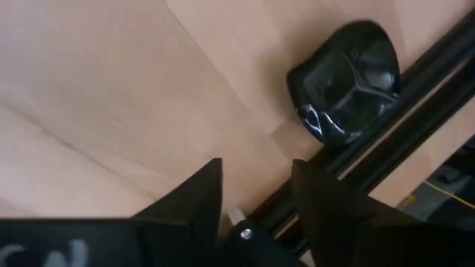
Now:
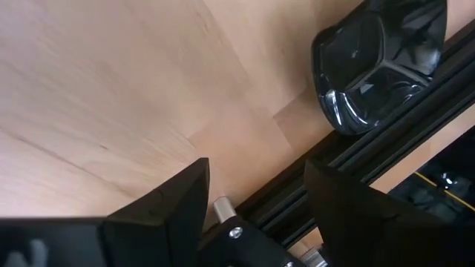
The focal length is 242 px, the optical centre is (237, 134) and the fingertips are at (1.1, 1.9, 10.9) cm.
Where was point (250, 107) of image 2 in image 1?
[250, 129]
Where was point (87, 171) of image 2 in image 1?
[131, 182]
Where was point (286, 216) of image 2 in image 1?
[293, 224]
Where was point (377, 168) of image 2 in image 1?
[374, 175]
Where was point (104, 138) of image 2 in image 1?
[143, 157]
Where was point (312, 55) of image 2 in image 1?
[289, 86]
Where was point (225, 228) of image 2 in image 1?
[236, 230]
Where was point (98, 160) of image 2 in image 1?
[139, 174]
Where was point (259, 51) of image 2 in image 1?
[251, 87]
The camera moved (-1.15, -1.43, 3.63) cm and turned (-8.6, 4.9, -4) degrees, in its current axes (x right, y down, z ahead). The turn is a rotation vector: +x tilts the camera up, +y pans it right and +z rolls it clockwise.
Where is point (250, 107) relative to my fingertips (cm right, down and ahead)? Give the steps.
In image 1: (250, 129)
Lens distortion: small
Without the rotation = (250, 129) rotated by (8.6, -4.9, 4) degrees = (231, 93)
Shift in x = 231 - 250 = -19 px
Pixels from centre = 231 - 237 = -6 px
Depth = (focal length * move right - pixels from centre * move ahead) / shift = (242 * (-1.15) - (-6) * 3.63) / (-19) = (-278.3 - (-21.78)) / (-19) = -256.52 / (-19) = 13.5 cm
Right of the camera = (x - centre x) * depth / focal length = (250 - 237) * 13.5 / 242 = 0.7 cm
Down from the camera = (y - centre y) * depth / focal length = (107 - 134) * 13.5 / 242 = -1.5 cm
From the fingertips = (right, down, depth) - fingertips = (0.7, -1.5, 13.5) - (1.1, 1.9, 10.9) = (-0.4, -3.4, 2.6) cm
Between the fingers? no
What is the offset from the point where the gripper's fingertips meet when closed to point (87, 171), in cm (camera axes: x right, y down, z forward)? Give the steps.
In image 1: (131, 182)
Lens distortion: small
Without the rotation = (131, 182) rotated by (8.6, -4.9, 4) degrees = (105, 138)
Shift in y = 138 - 171 = -33 px
Pixels from centre = 138 - 134 = 4 px
Depth = (focal length * move down - pixels from centre * move ahead) / shift = (242 * (-1.43) - 4 * 3.63) / (-33) = (-346.06 - 14.52) / (-33) = -360.58 / (-33) = 10.9 cm
Right of the camera = (x - centre x) * depth / focal length = (87 - 237) * 10.9 / 242 = -6.8 cm
Down from the camera = (y - centre y) * depth / focal length = (171 - 134) * 10.9 / 242 = 1.7 cm
From the fingertips = (right, down, depth) - fingertips = (-6.8, 1.7, 10.9) - (1.1, 1.9, 10.9) = (-7.9, -0.2, 0.0) cm
Between the fingers? no
